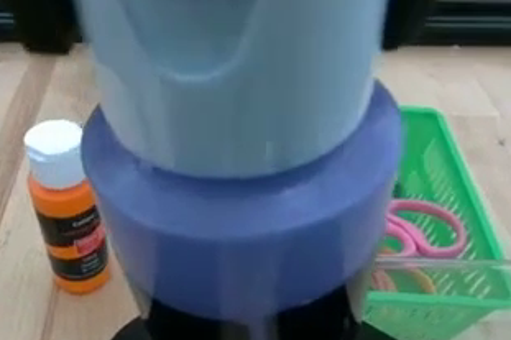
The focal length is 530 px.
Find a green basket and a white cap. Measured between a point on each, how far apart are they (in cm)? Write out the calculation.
Green basket: pixel (419, 317), depth ~ 25.3 cm
White cap: pixel (53, 137), depth ~ 24.4 cm
Gap in the image plane ~ 19.2 cm
Depth gap = 25.3 - 24.4 = 0.9 cm
Total distance = sqrt(gap in the image plane**2 + depth gap**2) = sqrt(19.2**2 + 0.9**2) = 19.2 cm
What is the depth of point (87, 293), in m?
0.306
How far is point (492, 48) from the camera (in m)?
0.501
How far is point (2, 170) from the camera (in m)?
0.379
